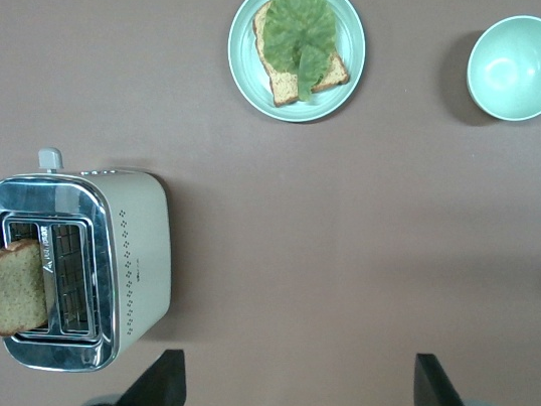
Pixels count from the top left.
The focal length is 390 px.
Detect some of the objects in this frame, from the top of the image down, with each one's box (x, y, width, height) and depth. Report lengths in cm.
- bread slice: [252, 1, 98, 106], 57.0 cm
- silver toaster: [0, 148, 171, 224], 46.3 cm
- bread slice: [0, 240, 47, 96], 45.9 cm

